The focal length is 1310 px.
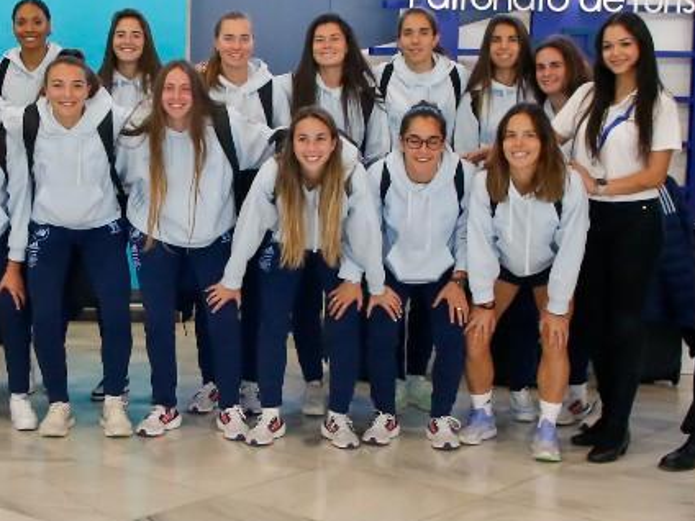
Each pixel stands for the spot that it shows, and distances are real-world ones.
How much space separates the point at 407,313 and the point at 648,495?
1356 mm

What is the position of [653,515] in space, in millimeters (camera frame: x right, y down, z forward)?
(890, 757, 4194)

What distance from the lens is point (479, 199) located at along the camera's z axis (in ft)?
15.6

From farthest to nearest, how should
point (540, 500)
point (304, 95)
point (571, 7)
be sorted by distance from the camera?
point (571, 7) → point (304, 95) → point (540, 500)

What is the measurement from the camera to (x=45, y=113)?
4586mm

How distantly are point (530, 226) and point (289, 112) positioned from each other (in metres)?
1.04

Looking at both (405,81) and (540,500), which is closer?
(540,500)

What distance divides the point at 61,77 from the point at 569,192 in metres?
1.79

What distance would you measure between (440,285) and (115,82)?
1.62 m

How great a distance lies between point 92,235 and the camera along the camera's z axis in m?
4.63

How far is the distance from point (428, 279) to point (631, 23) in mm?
1114

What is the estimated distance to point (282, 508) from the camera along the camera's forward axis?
13.1 ft

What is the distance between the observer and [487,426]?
4.97 meters

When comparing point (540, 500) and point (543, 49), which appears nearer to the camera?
point (540, 500)

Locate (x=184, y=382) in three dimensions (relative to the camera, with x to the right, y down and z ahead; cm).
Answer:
(-72, 54, 579)

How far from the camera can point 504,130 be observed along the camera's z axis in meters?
4.69

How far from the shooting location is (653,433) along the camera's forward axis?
17.3ft

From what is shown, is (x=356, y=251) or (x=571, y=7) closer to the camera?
(x=356, y=251)

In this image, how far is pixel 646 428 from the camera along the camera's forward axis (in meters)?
5.35

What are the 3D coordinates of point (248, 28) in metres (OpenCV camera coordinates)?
(-0.39, -0.91, 5.14)

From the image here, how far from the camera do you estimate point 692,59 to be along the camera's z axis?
26.9ft

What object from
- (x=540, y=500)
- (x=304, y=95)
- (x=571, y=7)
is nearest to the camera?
(x=540, y=500)

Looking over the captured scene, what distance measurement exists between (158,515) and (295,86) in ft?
6.35
